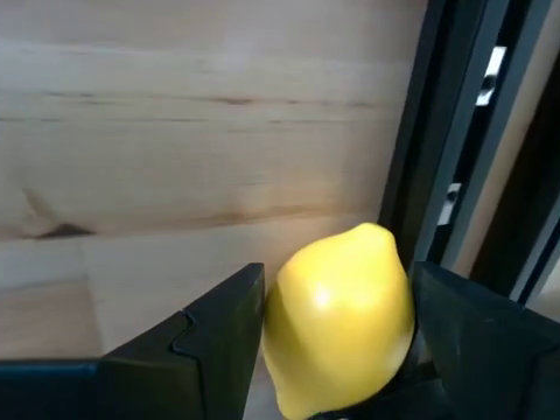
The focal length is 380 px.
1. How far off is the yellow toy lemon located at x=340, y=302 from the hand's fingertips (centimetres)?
1.1 cm
